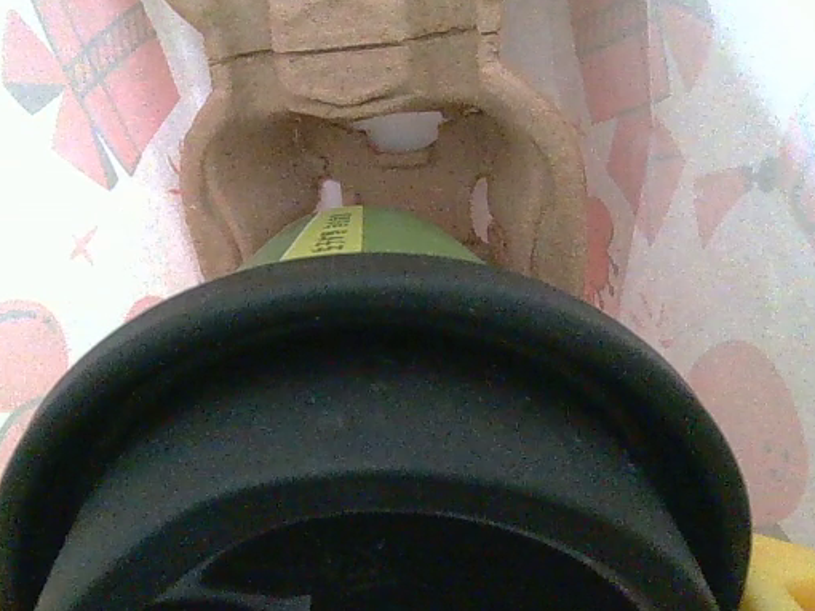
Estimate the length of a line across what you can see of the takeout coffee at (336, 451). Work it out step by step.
Physical span ≈ 7.5 cm
Opposite edges: (16, 451), (729, 451)
Span in pixels = 729 − 16 = 713 px
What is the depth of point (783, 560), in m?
0.073
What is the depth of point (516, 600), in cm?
6.6
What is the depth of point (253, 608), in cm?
6.4
